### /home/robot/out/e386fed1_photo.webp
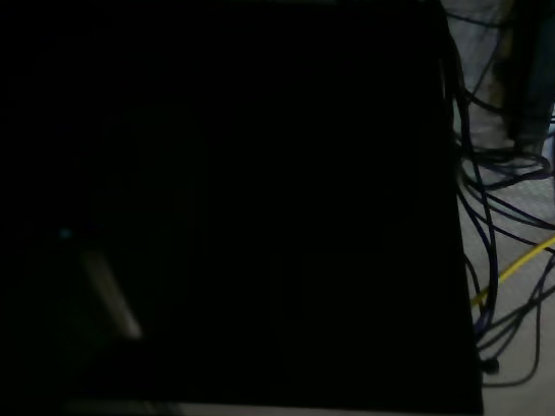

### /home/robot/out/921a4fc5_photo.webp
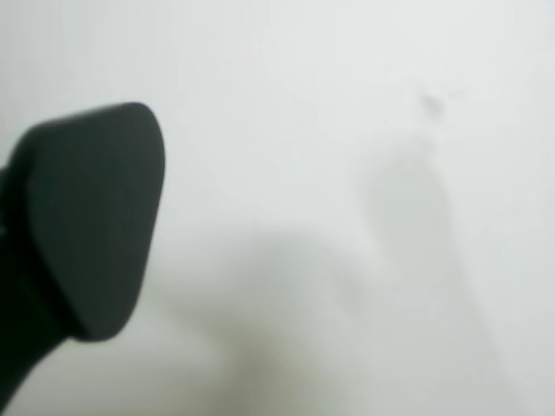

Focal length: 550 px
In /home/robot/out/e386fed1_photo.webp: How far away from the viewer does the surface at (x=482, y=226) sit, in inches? About 28.7 inches
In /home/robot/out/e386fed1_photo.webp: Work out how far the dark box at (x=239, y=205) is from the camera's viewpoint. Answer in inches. About 15.2 inches
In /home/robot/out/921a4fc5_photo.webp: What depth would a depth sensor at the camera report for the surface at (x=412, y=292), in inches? About 7.4 inches
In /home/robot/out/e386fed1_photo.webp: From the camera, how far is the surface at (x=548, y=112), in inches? About 23.4 inches
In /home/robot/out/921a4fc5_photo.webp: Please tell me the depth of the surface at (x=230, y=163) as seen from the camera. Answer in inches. About 8.8 inches
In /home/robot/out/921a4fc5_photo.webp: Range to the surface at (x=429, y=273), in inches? About 7.4 inches
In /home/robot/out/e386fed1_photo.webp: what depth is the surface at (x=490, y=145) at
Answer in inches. About 26.2 inches
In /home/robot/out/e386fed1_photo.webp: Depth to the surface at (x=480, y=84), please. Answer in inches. About 25.1 inches
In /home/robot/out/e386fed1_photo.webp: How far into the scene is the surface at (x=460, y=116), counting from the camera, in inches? About 26.0 inches
